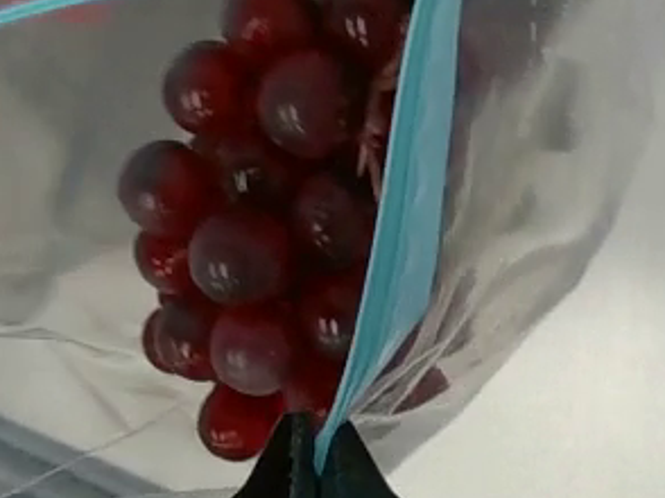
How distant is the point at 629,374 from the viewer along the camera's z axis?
31.4 cm

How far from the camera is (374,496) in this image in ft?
0.343

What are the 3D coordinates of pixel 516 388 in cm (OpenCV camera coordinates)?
(7.2, 5.5, 34.3)

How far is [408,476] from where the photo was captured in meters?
0.383

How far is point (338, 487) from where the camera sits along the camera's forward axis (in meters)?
0.108

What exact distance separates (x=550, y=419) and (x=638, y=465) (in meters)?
0.036

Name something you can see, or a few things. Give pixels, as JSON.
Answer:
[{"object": "zipper", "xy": [406, 200]}, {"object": "dark red grapes", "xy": [265, 232]}]

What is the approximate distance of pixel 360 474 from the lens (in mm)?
113

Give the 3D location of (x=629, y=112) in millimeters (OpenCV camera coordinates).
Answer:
(99, -45, 300)

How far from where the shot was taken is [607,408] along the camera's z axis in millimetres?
321

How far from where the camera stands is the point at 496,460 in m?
0.354

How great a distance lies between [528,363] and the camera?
1.109 feet
